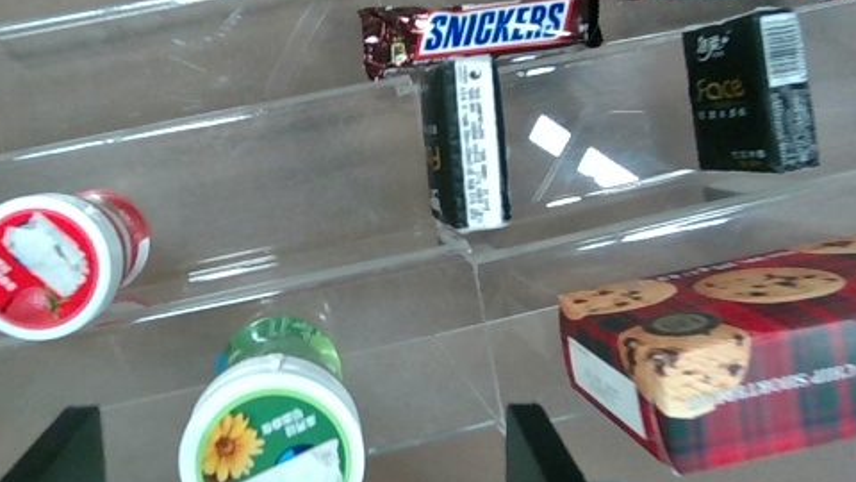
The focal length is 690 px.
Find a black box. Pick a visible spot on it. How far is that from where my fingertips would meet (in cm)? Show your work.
Where the fingertips would meet: at (307, 412), depth ≈ 15.5 cm
Black box: at (748, 84), depth ≈ 31.0 cm
Ahead = object depth − fingertip depth = 31.0 − 15.5 = 15.5 cm
Right of the fingertips ≈ 19.0 cm
Down from the fingertips ≈ -9.5 cm
Straight-line distance = √(ahead² + right² + down²) = √(15.5² + 19.0² + (-9.5)²) = 26.3 cm
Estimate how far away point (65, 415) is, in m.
0.134
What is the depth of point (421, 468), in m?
0.447
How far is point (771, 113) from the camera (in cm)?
30.3
